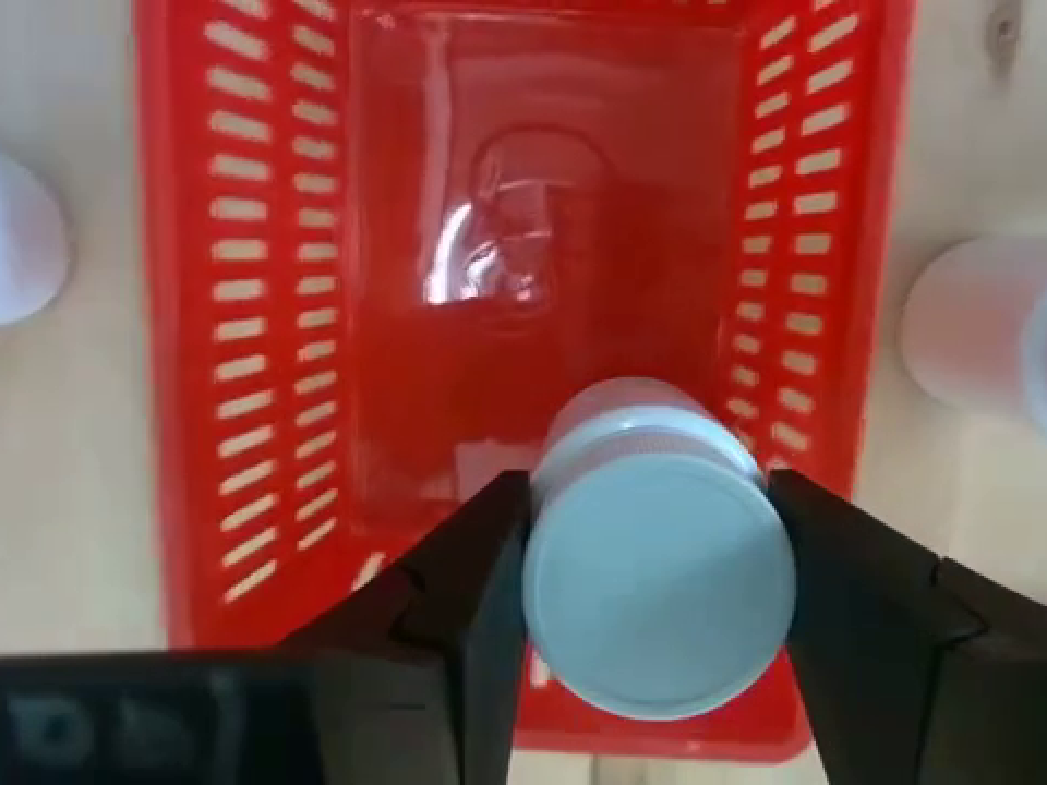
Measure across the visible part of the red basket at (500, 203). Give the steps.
Real size ~ 11.6 cm
Opposite edges: (153, 322), (871, 322)
Apparent size = 871 - 153 = 718 px
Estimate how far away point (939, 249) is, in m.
0.166
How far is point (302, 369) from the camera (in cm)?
14.6
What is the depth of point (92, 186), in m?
0.162
